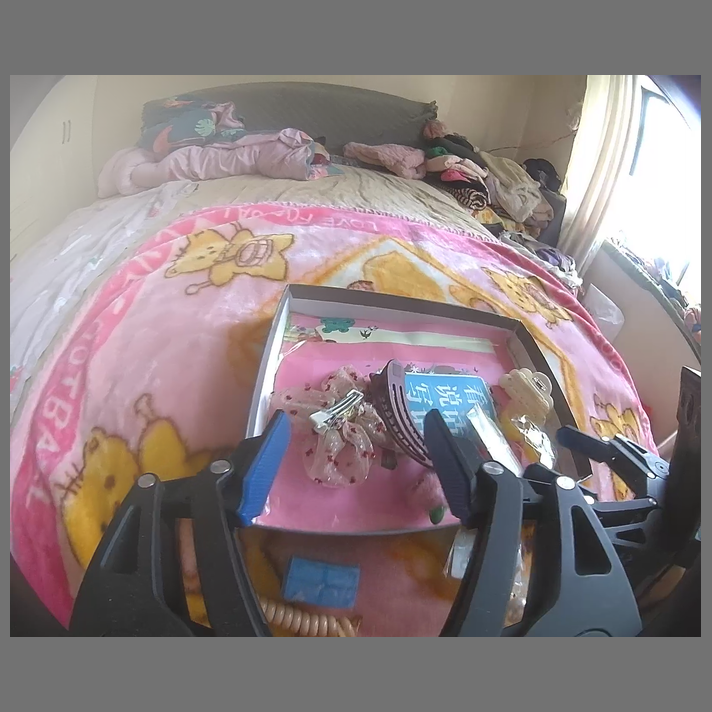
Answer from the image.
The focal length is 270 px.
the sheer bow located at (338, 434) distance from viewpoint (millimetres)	174
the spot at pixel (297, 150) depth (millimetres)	829
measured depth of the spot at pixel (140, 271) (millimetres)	304
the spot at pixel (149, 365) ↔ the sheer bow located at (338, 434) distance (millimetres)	196
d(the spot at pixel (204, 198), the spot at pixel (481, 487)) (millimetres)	937
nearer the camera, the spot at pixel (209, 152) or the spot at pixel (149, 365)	spot at pixel (149, 365)
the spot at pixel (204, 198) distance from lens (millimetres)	646
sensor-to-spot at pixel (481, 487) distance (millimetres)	70
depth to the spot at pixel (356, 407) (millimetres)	190
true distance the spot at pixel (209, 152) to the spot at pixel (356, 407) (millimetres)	1254
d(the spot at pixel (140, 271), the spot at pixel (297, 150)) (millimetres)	866
